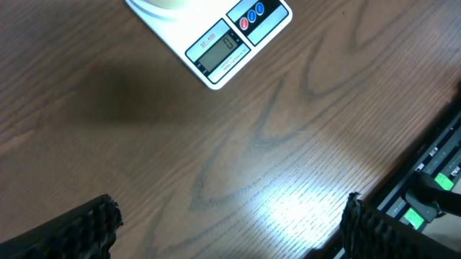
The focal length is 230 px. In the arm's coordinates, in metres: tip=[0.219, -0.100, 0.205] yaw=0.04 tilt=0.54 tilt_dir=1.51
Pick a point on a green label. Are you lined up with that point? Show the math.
Green label: pixel (412, 216)
Where the gripper would land: (222, 168)
Offset right in the picture ~ 0.254 m
Offset up in the picture ~ -0.063 m
Picture right, in the arm's axes = (cos(yaw), sin(yaw)) = (cos(0.04), sin(0.04)) = (0.999, 0.040)
Picture up, in the arm's axes = (-sin(yaw), cos(yaw)) = (-0.040, 0.999)
Move = offset right * picture right + offset up * picture up = 0.254 * (0.999, 0.040) + (-0.063) * (-0.040, 0.999) = (0.256, -0.053) m
New position = tip + move = (0.219, -0.100) + (0.256, -0.053) = (0.475, -0.153) m
Distance to move = sqrt(0.256**2 + (-0.053)**2) = 0.261 m
Lined up (within 0.02 m)? 0.261 >= 0.02, so no
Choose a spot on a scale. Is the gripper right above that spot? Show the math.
Scale: pixel (217, 32)
Where the gripper would land: (222, 168)
Offset right in the picture ~ -0.008 m
Offset up in the picture ~ 0.173 m
Picture right, in the arm's axes = (cos(yaw), sin(yaw)) = (cos(0.04), sin(0.04)) = (0.999, 0.040)
Picture up, in the arm's axes = (-sin(yaw), cos(yaw)) = (-0.040, 0.999)
Move = offset right * picture right + offset up * picture up = -0.008 * (0.999, 0.040) + 0.173 * (-0.040, 0.999) = (-0.015, 0.173) m
New position = tip + move = (0.219, -0.100) + (-0.015, 0.173) = (0.204, 0.073) m
Distance to move = sqrt((-0.015)**2 + 0.173**2) = 0.174 m
Lined up (within 0.02 m)? 0.174 >= 0.02, so no
